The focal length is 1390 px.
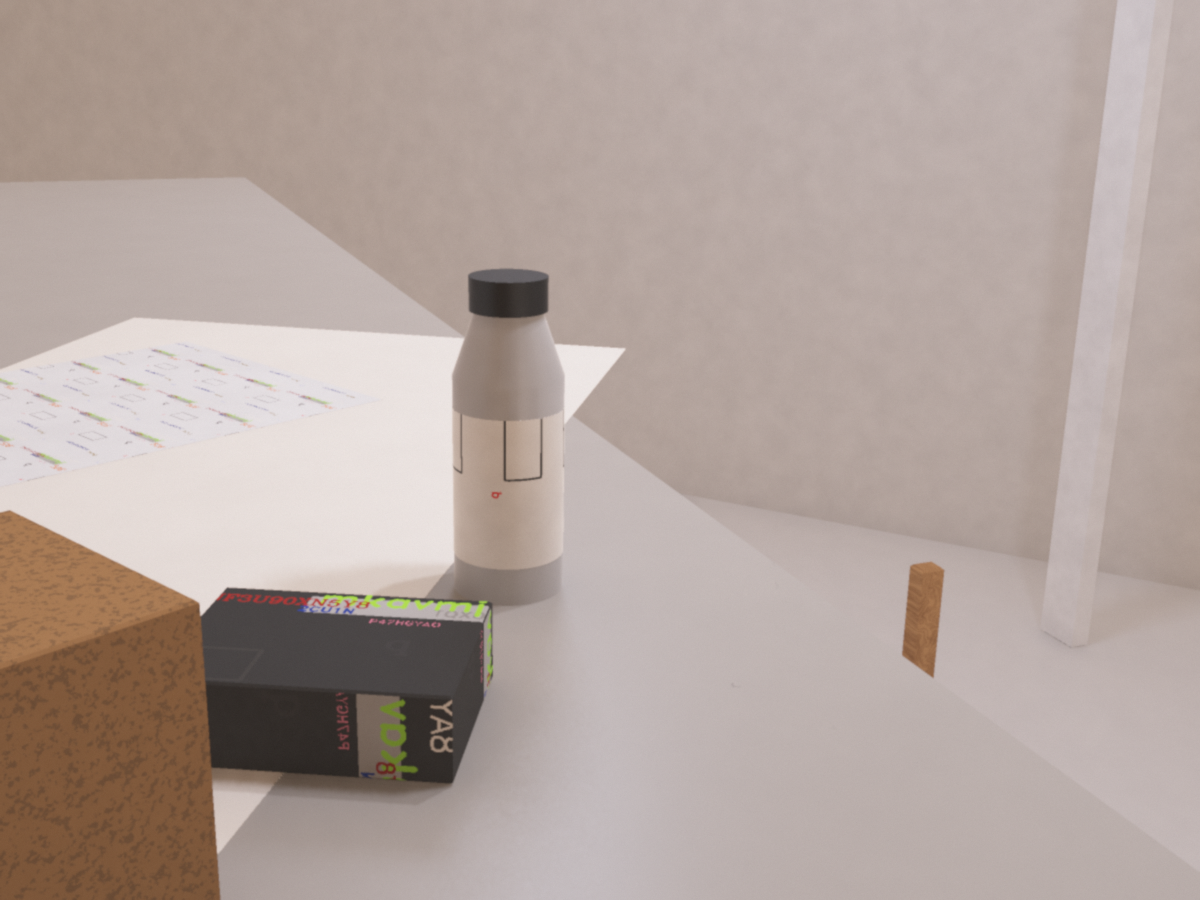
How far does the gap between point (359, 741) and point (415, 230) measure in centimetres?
329.4

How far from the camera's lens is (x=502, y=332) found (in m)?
0.510

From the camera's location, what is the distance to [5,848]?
290mm

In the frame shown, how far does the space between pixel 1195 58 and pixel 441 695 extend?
2.675 m

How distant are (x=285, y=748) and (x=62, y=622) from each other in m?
0.122

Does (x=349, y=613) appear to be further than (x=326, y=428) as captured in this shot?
No

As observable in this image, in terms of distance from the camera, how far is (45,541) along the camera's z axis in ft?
1.137

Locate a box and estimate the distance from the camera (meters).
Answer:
(344, 682), 0.407 meters

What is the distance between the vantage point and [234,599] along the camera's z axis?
0.463 m

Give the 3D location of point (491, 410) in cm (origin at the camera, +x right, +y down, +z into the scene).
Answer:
(-4.0, -1.5, 51.2)

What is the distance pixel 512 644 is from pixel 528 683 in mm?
31

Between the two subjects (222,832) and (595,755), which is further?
(595,755)

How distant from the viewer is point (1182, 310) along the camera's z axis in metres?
2.781

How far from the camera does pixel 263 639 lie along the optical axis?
43.4 centimetres

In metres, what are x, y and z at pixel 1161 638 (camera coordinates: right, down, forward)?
(1.077, 0.362, 2.668)

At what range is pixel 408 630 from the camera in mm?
443

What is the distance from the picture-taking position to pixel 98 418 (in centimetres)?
76.7

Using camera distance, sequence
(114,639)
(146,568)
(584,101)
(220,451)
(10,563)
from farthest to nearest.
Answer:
(584,101) → (220,451) → (146,568) → (10,563) → (114,639)
